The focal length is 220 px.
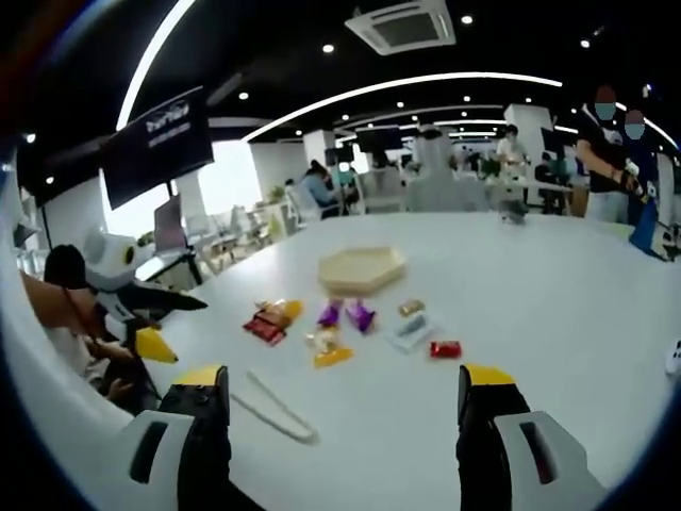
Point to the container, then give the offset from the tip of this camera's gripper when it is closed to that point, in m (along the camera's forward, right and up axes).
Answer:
[363,268], offset (0.422, 0.034, 0.042)

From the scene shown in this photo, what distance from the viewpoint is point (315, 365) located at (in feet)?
0.946

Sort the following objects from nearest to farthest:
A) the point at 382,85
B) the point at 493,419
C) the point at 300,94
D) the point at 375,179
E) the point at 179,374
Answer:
the point at 493,419 → the point at 179,374 → the point at 375,179 → the point at 382,85 → the point at 300,94

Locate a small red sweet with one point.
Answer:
[445,349]

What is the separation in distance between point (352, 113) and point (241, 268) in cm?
579.4

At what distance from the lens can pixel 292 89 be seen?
10.671 feet

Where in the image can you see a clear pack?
(410, 330)

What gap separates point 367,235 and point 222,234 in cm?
324.7

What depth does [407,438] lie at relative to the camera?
0.543 feet

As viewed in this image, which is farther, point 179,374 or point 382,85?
point 382,85

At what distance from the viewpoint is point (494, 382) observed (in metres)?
0.070

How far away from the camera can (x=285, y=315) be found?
1.329ft

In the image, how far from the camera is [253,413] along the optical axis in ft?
0.705

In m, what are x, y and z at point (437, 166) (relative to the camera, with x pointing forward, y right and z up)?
(1.950, 0.919, 0.960)

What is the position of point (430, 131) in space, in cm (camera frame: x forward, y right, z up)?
(187.6, 86.3, 133.4)

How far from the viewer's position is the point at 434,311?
1.152 ft

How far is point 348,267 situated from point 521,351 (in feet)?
1.431

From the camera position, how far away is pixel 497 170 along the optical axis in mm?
2391

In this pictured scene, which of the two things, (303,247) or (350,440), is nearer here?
(350,440)

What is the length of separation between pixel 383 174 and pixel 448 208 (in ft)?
3.920
